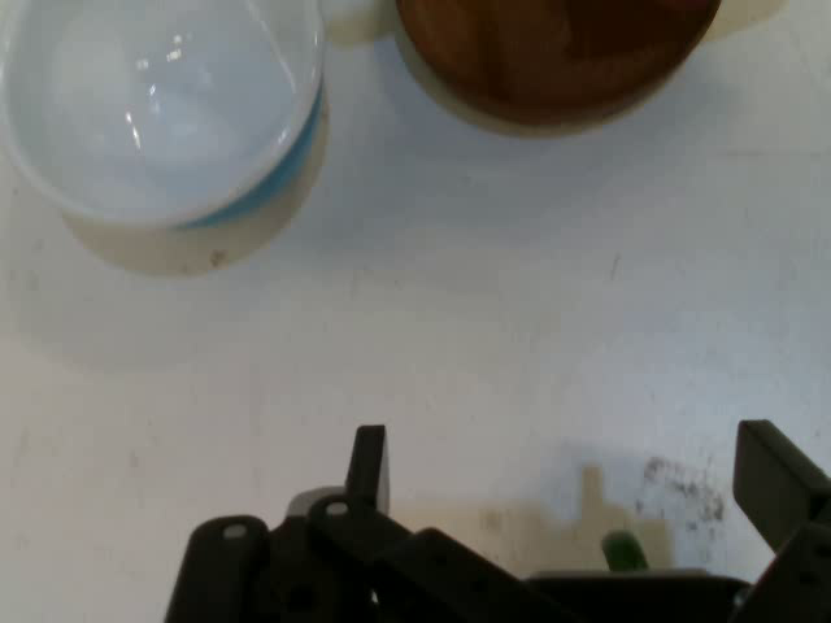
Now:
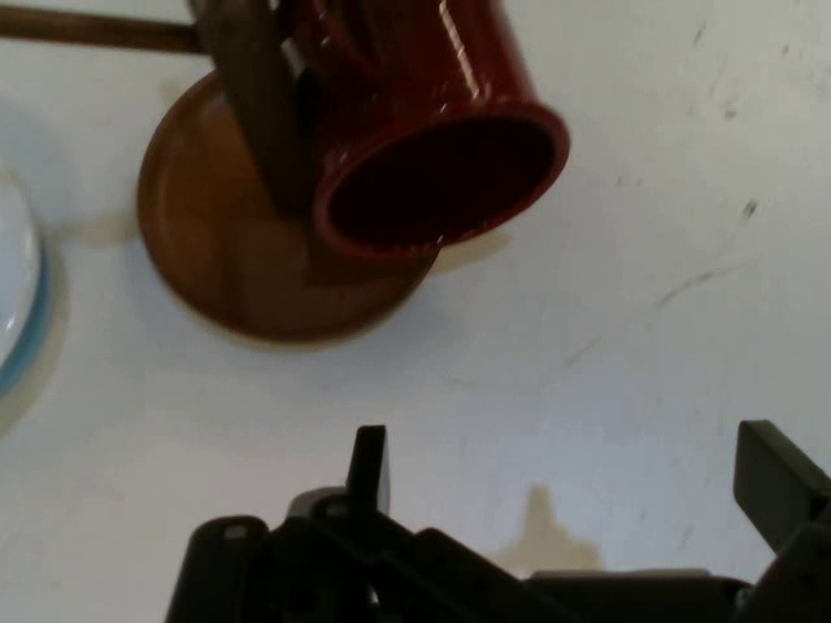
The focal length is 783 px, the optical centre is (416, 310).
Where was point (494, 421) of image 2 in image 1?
[782, 190]
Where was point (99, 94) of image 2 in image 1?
out of view
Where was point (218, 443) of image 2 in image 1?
[486, 224]
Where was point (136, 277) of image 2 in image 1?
[392, 68]
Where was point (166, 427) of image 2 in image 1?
[434, 211]
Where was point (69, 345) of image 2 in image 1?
[333, 138]
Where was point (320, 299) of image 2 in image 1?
[585, 73]
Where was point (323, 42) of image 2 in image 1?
out of view
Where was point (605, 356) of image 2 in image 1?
out of view
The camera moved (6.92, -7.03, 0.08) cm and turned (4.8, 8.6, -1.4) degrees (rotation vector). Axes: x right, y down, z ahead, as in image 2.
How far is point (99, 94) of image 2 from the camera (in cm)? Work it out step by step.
Match in image 1: out of view, so can't triangulate
Estimated depth ≈ 41.5 cm
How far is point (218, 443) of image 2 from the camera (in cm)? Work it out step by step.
Match in image 1: (486, 224)
Lens distortion: small
Without the rotation = (486, 224) rotated by (-4.8, -8.6, 1.4) degrees = (369, 290)
Shift in y = 290 − 443 = -153 px
Pixels from centre = 290 − 310 = -20 px
Depth = (focal length × move down − pixels from centre × move ahead) / shift = (783 × (-7.03) − (-20) × 0.08) / (-153) = (-5504.49 − (-1.6)) / (-153) = -5502.89 / (-153) = 36.0 cm
